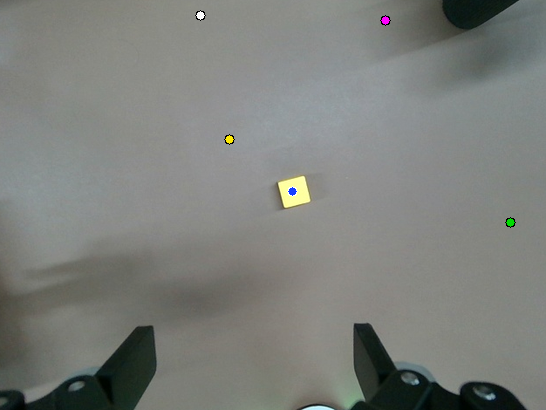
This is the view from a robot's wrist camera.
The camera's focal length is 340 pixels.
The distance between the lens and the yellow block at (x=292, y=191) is 62.9 centimeters.
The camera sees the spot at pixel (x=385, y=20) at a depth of 62.9 centimeters.
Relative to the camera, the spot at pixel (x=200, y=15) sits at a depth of 62.3 centimeters.
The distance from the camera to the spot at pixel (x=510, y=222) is 68.1 centimeters.
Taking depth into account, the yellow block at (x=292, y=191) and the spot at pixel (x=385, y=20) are 36.6 centimeters apart.
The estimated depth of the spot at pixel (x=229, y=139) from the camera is 65.2 centimeters.
